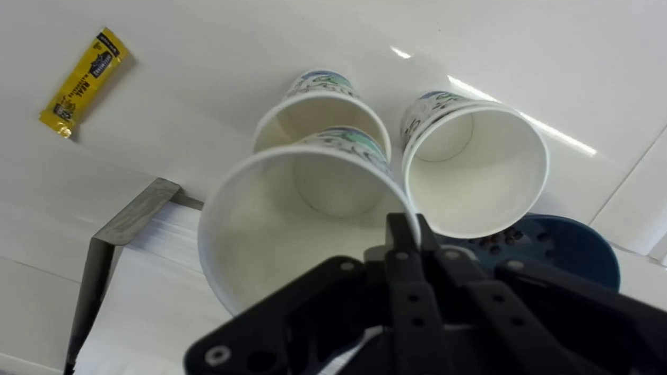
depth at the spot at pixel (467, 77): 0.332 m
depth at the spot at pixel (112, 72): 0.331 m
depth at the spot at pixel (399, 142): 0.356 m
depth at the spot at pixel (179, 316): 0.332 m
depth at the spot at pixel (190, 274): 0.320 m
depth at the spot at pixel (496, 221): 0.254 m
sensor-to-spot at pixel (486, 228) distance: 0.253 m
